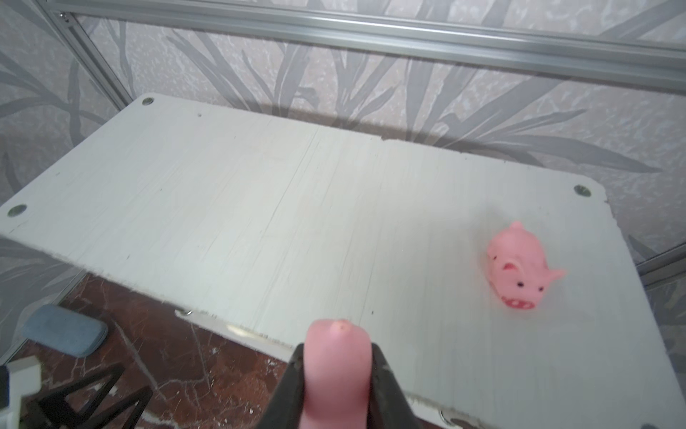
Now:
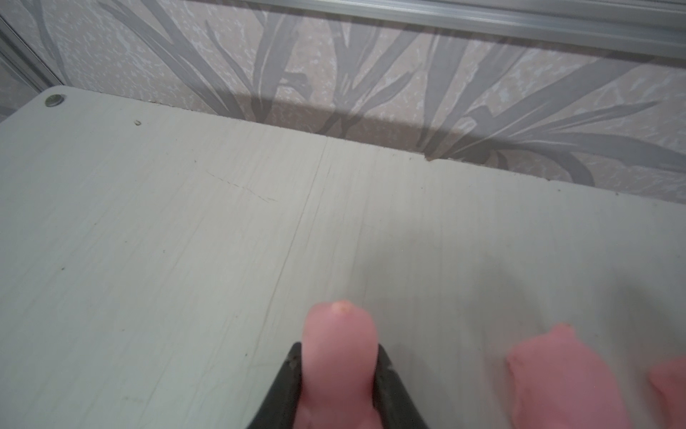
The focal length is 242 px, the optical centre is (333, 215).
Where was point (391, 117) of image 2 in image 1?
[381, 122]
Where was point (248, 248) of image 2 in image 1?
[264, 184]
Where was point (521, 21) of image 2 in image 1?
[463, 51]
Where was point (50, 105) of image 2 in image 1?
[145, 104]
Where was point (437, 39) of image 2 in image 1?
[411, 62]
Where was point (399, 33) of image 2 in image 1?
[382, 58]
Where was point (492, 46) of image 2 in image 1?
[451, 68]
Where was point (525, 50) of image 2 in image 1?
[476, 71]
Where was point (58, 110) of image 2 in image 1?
[150, 107]
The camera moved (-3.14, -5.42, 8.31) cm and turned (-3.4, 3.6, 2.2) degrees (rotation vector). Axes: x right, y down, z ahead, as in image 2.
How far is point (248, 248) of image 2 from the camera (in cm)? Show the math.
Same point in image 1: (264, 184)
Lens distortion: small
Corrected for the turn = (264, 184) rotated by (3.4, -3.6, -2.2) degrees = (245, 172)
Parallax in y = 172 - 248 = -76 px
Pixels from centre = 172 - 215 = -43 px
Depth = (focal length · move down - pixels from centre · move ahead) / parallax = (242 · (-5.42) - (-43) · 8.31) / (-76) = (-1311.64 - (-357.33)) / (-76) = -954.31 / (-76) = 12.6 cm
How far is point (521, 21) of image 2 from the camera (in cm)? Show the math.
Same point in image 1: (463, 51)
Lens distortion: small, but non-square pixels can throw off triangulation
Depth ≈ 21.3 cm
